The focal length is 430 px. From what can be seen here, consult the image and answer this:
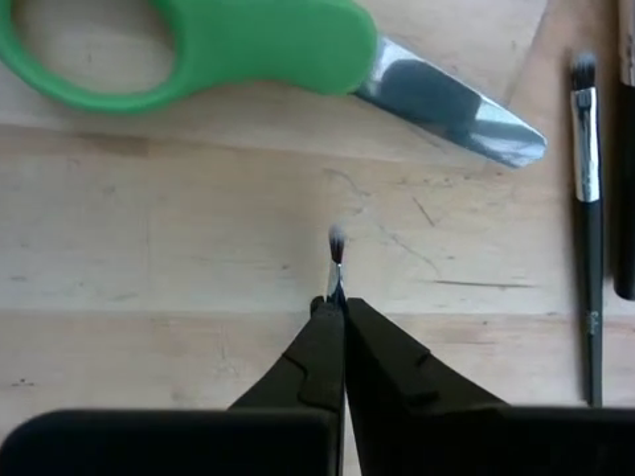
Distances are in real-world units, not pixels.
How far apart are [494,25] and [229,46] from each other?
55mm

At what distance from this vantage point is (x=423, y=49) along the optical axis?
89 mm

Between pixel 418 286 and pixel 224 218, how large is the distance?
59 millimetres

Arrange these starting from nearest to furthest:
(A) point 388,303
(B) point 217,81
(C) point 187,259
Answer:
(B) point 217,81, (C) point 187,259, (A) point 388,303

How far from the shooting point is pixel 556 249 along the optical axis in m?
0.127

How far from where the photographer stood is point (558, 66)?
0.321ft

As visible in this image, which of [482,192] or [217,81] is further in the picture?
[482,192]

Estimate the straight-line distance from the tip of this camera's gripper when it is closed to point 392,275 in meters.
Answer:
0.020

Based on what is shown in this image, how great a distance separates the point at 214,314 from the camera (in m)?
0.111

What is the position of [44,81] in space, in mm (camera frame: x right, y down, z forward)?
(-48, -28, 73)

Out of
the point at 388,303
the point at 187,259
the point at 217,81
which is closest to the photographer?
the point at 217,81

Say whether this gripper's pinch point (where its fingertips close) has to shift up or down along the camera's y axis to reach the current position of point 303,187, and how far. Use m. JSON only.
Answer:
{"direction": "up", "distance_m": 0.032}

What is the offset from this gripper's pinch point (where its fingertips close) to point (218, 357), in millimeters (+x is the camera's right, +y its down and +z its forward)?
(-33, 14, 10)

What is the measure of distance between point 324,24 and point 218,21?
0.060 ft

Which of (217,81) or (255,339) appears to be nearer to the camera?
(217,81)

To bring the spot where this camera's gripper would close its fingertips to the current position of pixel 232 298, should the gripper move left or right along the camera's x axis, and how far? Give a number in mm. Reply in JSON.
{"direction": "left", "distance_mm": 28}

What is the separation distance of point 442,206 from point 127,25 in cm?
8.0

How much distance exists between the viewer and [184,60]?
74 mm

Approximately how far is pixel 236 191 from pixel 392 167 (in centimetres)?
3.7

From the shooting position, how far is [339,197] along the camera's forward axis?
0.103 metres

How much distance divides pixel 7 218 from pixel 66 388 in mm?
52

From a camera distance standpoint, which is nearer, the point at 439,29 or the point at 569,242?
the point at 439,29

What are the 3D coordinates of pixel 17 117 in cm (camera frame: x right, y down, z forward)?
(-5.7, -2.3, 7.8)

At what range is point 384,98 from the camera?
87mm

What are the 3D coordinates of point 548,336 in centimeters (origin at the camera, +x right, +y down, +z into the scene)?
(7.8, 3.4, 14.7)

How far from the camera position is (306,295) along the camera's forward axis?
0.116 metres

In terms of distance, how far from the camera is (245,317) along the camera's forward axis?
114 millimetres
